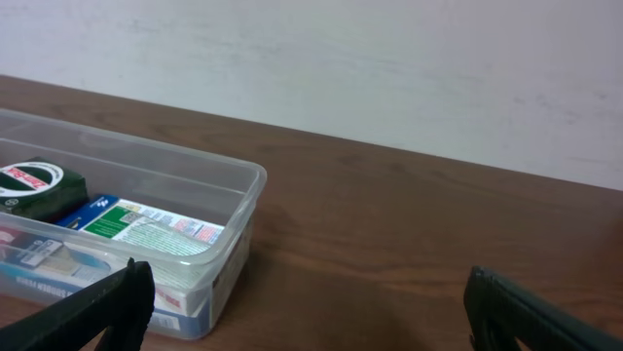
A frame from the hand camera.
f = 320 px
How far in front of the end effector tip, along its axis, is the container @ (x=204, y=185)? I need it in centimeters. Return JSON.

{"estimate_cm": 20.7}

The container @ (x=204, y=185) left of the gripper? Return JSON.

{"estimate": true}

